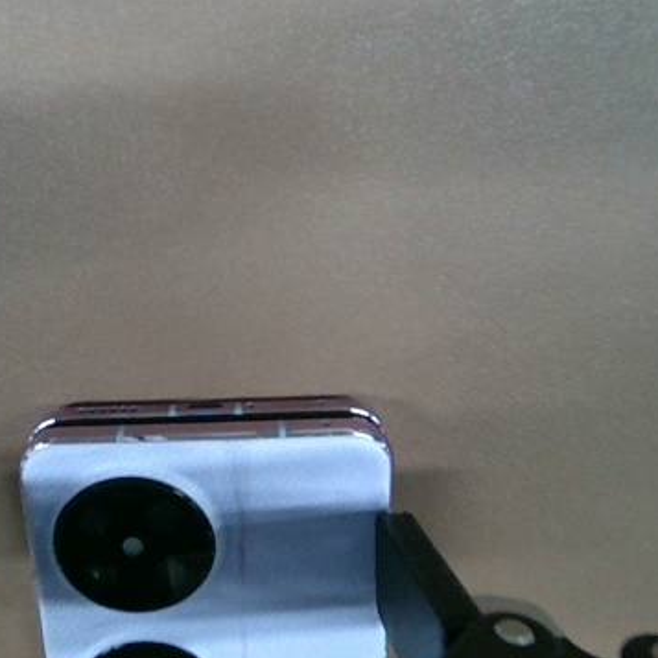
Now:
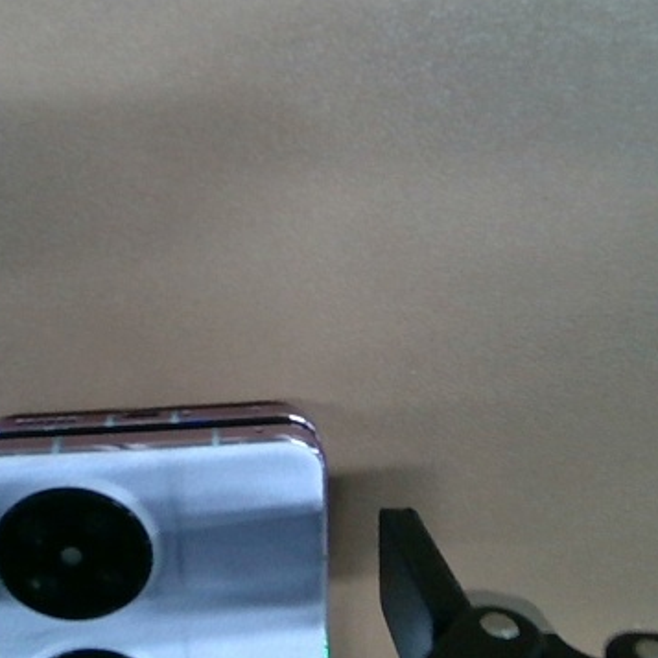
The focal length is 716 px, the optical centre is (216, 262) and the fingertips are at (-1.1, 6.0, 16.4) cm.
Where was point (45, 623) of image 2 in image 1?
[103, 614]
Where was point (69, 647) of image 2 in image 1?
[126, 639]
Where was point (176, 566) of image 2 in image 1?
[237, 559]
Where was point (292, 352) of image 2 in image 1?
[357, 347]
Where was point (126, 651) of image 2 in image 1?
[183, 645]
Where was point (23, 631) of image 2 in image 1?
[80, 621]
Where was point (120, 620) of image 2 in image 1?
[179, 613]
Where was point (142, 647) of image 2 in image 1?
[200, 642]
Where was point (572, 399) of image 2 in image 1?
[647, 403]
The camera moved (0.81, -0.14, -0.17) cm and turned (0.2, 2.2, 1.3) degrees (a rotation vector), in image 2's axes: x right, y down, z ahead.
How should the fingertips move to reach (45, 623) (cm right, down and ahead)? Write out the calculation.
Match in image 1: (103, 614)
Lens distortion: small
With the camera's turn undone = (103, 614) rotated by (-0.2, -2.2, -1.3) degrees = (83, 622)
Disparity in x = 83 - 45 = 38 px
Pixels from centre = 83 - 216 = -133 px
Depth = (focal length · move right - pixels from centre · move ahead) / disparity = (716 · 0.81 - (-133) · (-0.17)) / 38 = (579.96 - 22.61) / 38 = 557.35 / 38 = 14.7 cm
Right of the camera = (x - centre x) · depth / focal length = (45 - 216) · 14.7 / 716 = -3.5 cm
Down from the camera = (y - centre y) · depth / focal length = (623 - 262) · 14.7 / 716 = 7.4 cm
Offset = (right, down, depth) - fingertips = (-3.5, 7.4, 14.7) - (-1.1, 6.0, 16.4) = (-2.4, 1.4, -1.7) cm
Would closing now pinch that exact spot? maybe
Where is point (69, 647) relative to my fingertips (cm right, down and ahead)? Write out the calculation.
Match in image 1: (126, 639)
Lens distortion: small
With the camera's turn undone = (126, 639) rotated by (-0.2, -2.2, -1.3) degrees = (106, 647)
Disparity in x = 106 - 69 = 37 px
Pixels from centre = 106 - 216 = -110 px
Depth = (focal length · move right - pixels from centre · move ahead) / disparity = (716 · 0.81 - (-110) · (-0.17)) / 37 = (579.96 - 18.7) / 37 = 561.26 / 37 = 15.2 cm
Right of the camera = (x - centre x) · depth / focal length = (69 - 216) · 15.2 / 716 = -3.1 cm
Down from the camera = (y - centre y) · depth / focal length = (647 - 262) · 15.2 / 716 = 8.2 cm
Offset = (right, down, depth) - fingertips = (-3.1, 8.2, 15.2) - (-1.1, 6.0, 16.4) = (-2.0, 2.2, -1.2) cm
Would closing now pinch that exact spot? no
